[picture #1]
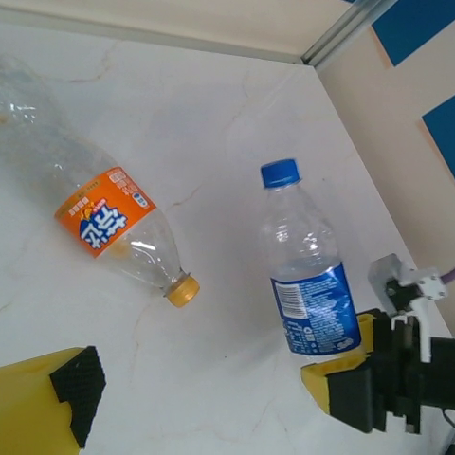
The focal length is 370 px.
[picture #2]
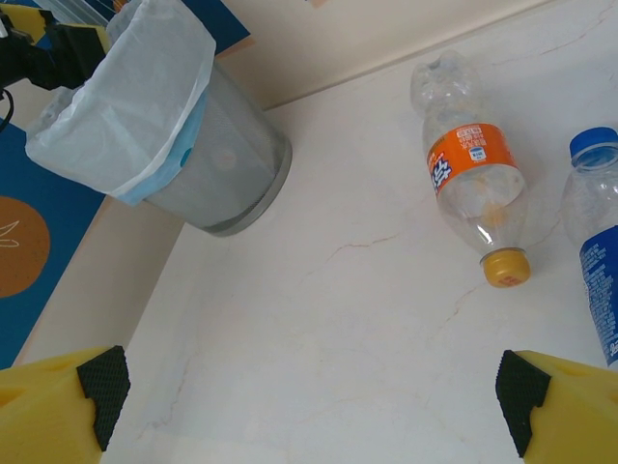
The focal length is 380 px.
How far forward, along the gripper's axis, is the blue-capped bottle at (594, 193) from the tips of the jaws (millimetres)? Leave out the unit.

171

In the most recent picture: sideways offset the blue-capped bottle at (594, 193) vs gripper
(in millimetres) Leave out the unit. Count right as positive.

+191

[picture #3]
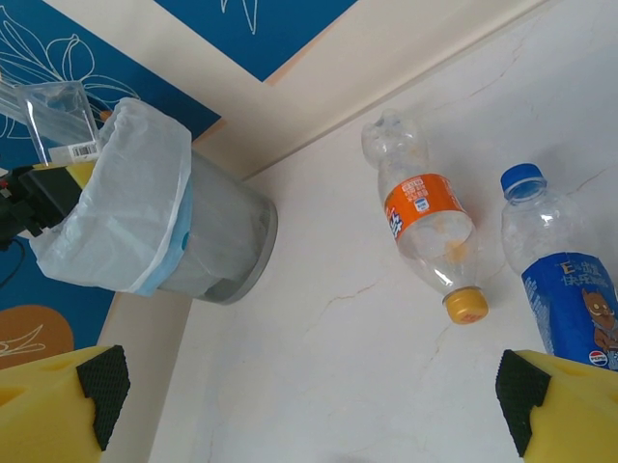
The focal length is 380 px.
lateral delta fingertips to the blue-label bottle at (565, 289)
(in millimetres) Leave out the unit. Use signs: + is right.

+155

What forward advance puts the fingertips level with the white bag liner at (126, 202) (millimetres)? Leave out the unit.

357

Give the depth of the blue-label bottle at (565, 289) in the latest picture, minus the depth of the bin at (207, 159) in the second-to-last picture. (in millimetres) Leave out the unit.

-262

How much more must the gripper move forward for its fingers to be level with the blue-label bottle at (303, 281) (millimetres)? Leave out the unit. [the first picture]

185

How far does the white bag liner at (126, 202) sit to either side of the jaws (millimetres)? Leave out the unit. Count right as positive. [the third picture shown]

-226

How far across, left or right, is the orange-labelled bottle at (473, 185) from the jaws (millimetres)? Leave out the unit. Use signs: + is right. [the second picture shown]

+128

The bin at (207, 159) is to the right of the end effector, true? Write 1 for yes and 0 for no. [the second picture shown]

0

